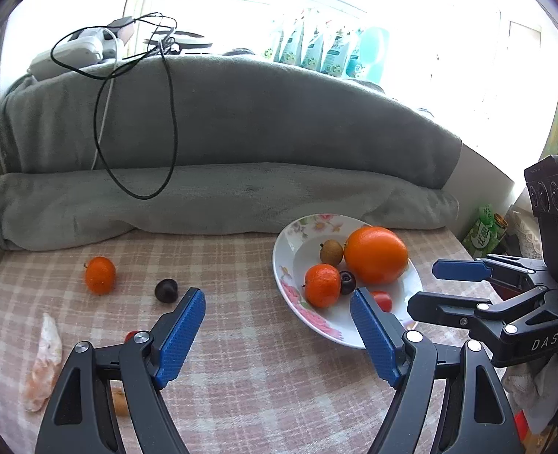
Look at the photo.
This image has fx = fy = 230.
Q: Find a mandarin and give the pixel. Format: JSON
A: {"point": [321, 285]}
